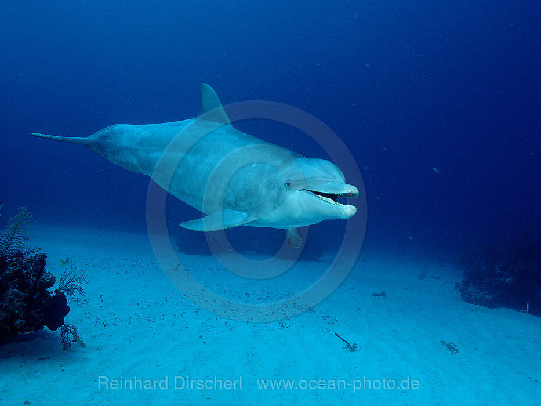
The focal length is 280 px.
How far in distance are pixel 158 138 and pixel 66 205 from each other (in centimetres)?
3879

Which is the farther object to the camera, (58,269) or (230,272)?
(230,272)

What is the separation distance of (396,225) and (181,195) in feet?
189

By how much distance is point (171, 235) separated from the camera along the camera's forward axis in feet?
64.8

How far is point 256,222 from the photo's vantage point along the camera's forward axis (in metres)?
3.84

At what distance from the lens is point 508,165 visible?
6342 cm

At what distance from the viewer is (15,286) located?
330cm

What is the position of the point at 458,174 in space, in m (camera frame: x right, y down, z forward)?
(47.68, -7.18, 72.85)

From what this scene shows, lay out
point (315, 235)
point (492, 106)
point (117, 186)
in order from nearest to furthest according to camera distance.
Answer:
1. point (315, 235)
2. point (117, 186)
3. point (492, 106)

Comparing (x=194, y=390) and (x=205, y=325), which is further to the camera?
(x=205, y=325)

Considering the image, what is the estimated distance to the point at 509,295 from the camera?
35.7ft

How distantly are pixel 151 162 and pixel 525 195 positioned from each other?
268ft

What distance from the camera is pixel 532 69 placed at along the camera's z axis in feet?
142

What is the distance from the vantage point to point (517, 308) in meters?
10.6

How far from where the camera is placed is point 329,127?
60.9m

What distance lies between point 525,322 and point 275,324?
26.8 ft

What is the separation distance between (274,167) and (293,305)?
548cm

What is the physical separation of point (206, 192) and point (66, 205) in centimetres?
3974

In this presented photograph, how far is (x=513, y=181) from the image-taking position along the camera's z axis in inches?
2559

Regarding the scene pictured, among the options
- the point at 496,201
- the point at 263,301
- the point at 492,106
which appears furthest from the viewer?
the point at 496,201

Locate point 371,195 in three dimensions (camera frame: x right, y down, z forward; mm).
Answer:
(25440, -1855, 71596)

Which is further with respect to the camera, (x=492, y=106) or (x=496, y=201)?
(x=496, y=201)

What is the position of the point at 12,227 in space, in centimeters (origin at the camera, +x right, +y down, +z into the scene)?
(-464, 44, 477)
